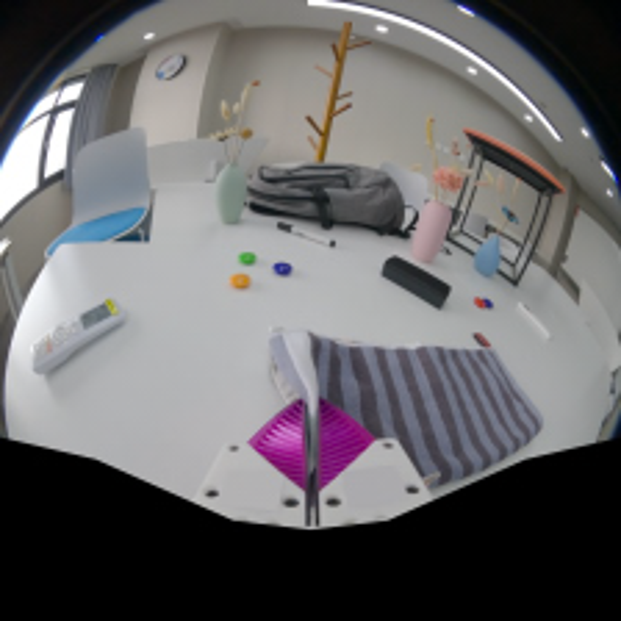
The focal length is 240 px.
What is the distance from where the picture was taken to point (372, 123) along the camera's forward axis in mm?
1925

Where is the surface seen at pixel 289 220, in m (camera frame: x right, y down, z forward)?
(-0.054, -0.228, 0.590)

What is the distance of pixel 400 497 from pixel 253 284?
0.321 metres

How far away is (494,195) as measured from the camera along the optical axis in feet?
7.509

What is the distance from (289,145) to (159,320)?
8.327 ft

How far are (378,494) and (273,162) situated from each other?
107.75 inches

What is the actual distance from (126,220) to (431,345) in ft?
3.059

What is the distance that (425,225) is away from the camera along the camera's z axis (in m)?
0.496

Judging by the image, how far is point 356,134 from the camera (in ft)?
6.638

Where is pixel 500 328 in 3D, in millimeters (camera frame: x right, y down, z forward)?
(382, 38, 376)

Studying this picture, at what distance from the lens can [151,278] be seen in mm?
309

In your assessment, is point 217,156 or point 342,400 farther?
point 217,156

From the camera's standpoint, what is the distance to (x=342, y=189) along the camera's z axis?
55.7 cm

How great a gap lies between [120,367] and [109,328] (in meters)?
0.063

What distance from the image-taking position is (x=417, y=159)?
2152 millimetres

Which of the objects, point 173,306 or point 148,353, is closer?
point 148,353

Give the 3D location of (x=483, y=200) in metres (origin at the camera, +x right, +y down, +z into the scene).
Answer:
(2.320, -1.458, 2.369)

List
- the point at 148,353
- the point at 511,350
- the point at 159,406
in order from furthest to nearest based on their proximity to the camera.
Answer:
the point at 511,350, the point at 148,353, the point at 159,406

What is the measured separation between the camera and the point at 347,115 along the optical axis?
1875 mm

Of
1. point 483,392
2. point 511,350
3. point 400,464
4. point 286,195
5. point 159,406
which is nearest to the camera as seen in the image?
point 400,464

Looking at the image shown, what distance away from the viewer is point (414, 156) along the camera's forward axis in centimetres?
213.8

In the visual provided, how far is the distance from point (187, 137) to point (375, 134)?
6.280 ft

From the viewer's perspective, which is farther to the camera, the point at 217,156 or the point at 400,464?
the point at 217,156
